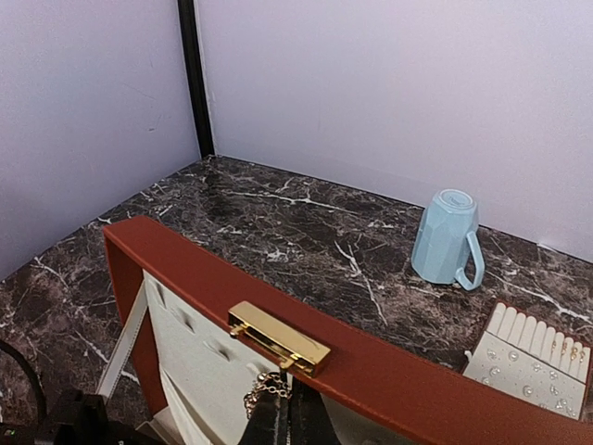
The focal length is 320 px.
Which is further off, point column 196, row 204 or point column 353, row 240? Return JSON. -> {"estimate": "point column 196, row 204"}
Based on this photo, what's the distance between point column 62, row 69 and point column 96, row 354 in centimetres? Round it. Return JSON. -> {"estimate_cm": 54}
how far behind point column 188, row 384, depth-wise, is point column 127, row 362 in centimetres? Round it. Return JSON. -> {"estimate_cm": 13}
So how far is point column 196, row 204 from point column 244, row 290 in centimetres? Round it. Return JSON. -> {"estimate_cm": 52}
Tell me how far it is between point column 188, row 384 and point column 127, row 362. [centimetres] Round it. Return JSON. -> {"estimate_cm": 19}
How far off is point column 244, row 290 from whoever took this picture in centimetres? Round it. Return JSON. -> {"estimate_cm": 12}
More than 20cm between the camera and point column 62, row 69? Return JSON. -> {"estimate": true}
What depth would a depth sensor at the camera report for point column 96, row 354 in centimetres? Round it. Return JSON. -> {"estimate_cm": 32}
